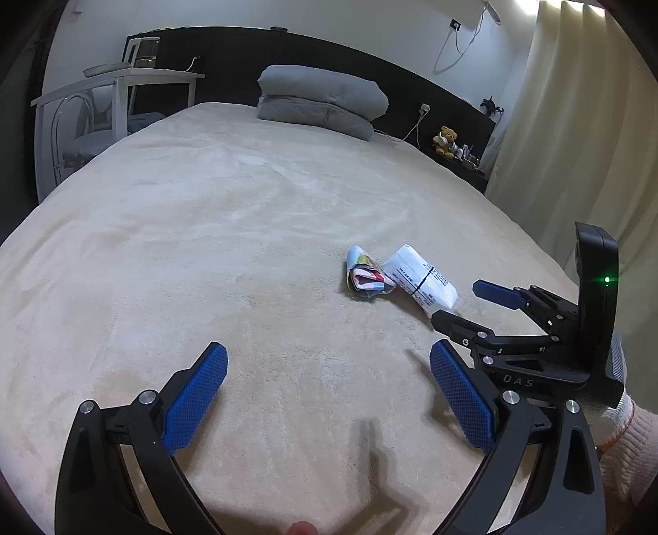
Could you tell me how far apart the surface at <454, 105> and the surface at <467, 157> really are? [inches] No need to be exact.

about 18 inches

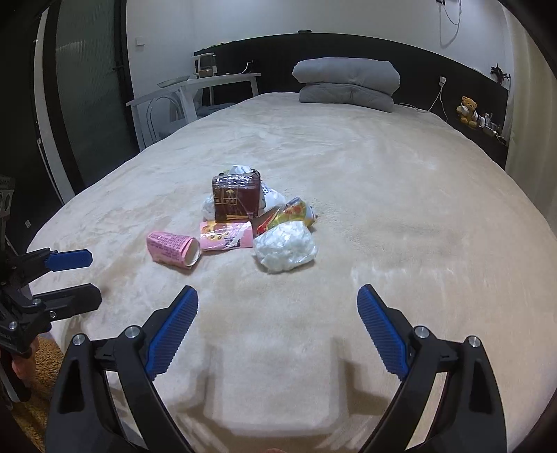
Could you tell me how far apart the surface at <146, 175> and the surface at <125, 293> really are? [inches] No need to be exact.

about 13 inches

